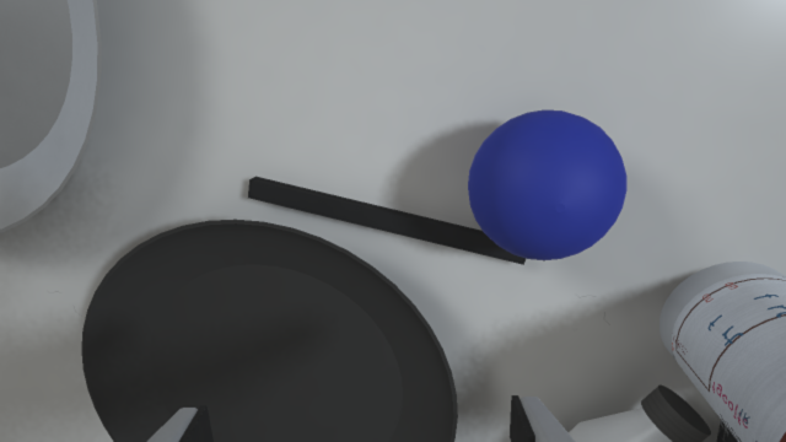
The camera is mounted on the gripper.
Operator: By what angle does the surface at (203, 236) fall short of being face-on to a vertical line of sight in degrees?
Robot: 32
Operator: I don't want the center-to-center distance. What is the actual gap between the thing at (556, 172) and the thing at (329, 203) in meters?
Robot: 0.012
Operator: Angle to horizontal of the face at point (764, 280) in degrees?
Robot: 90
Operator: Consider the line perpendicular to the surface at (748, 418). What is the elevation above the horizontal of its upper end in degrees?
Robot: 0
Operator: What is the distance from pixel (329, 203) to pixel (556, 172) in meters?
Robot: 0.122
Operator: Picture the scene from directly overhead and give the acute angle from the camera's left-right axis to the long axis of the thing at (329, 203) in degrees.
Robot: 12
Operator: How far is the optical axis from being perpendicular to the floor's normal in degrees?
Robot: 70
